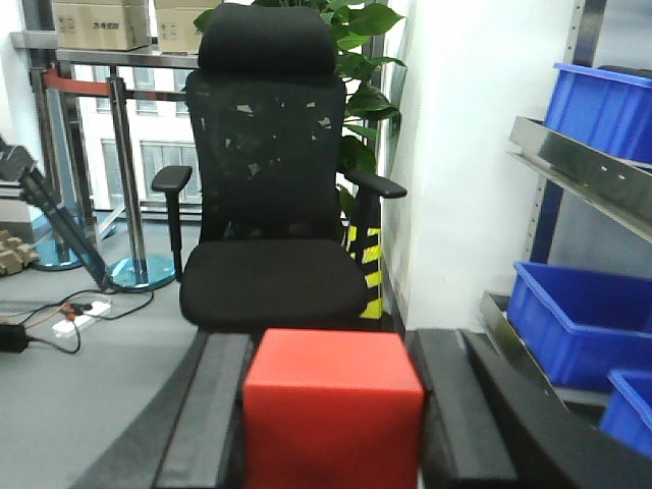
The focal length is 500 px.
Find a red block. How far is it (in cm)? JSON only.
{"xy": [333, 397], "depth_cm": 8.4}
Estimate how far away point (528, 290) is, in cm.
130.7
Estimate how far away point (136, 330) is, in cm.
185.4
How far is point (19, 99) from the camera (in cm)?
214.6
